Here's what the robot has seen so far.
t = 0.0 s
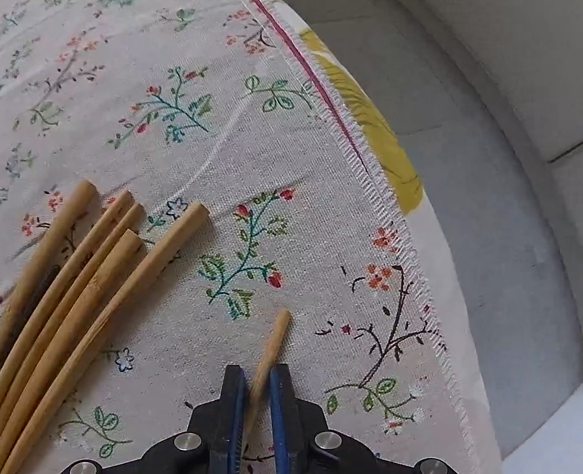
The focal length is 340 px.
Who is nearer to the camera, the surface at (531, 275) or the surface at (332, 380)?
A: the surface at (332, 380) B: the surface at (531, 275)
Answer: A
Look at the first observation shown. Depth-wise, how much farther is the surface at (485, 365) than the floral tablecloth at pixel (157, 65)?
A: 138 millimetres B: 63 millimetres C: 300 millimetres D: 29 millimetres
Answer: C
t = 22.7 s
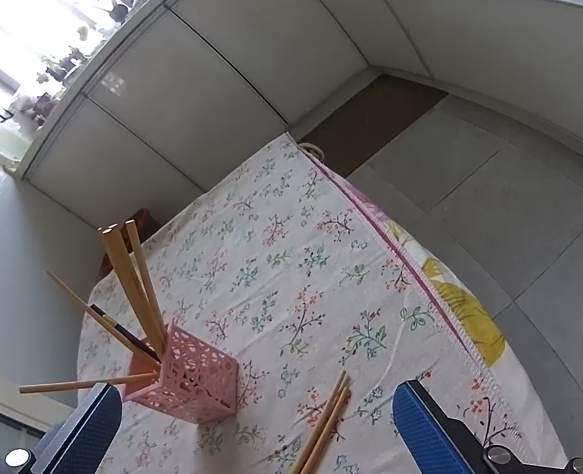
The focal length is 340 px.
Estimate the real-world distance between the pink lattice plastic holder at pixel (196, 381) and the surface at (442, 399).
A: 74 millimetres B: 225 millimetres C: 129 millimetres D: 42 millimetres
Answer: B
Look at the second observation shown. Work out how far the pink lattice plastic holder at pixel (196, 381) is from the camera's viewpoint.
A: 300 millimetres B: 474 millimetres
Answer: A
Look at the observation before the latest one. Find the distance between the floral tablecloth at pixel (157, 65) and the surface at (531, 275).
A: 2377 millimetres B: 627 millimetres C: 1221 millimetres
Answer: B
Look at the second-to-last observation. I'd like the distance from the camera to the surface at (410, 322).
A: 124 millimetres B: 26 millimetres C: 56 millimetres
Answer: A
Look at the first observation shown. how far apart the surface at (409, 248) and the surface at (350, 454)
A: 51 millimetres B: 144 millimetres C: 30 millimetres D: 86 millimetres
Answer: D
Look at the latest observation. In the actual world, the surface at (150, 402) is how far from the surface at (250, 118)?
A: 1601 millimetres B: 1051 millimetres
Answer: B
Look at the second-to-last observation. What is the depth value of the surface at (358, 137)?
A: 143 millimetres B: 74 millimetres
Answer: A
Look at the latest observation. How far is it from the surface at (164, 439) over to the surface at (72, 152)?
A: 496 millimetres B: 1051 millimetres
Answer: B
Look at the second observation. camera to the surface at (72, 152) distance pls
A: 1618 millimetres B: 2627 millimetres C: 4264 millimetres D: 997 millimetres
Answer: D
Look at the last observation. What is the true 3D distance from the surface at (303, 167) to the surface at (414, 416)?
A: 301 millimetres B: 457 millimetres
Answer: B
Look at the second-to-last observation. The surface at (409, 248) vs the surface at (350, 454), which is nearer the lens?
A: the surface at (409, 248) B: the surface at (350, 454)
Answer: B
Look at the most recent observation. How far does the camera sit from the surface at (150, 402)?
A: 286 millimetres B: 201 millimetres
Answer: A
